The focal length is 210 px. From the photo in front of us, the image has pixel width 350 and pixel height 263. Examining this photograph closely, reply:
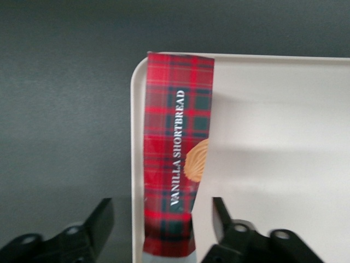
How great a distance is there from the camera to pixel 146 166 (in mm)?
130

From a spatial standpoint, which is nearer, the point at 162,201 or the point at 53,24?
the point at 162,201

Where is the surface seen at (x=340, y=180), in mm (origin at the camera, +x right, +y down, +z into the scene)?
(192, 53, 247)

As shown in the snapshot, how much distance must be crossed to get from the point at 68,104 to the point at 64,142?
1.58 inches

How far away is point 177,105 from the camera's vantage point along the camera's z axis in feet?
0.427

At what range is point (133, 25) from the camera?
8.69 inches

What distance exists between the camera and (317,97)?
24.0 cm

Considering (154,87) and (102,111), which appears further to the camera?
(102,111)

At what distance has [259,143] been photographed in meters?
0.236

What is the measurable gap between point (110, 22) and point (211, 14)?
4.22 inches

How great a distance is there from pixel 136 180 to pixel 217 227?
0.118m

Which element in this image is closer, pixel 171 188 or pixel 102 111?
pixel 171 188

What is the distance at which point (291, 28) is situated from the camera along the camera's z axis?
23.4cm

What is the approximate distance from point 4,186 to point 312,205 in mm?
339

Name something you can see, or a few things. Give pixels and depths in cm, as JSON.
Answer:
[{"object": "red cookie box", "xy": [176, 154], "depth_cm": 13.0}]

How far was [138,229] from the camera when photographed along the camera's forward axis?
229 mm

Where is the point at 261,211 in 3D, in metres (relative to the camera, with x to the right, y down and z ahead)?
(0.097, 0.088, 0.240)

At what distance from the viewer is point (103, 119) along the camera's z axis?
0.223 m
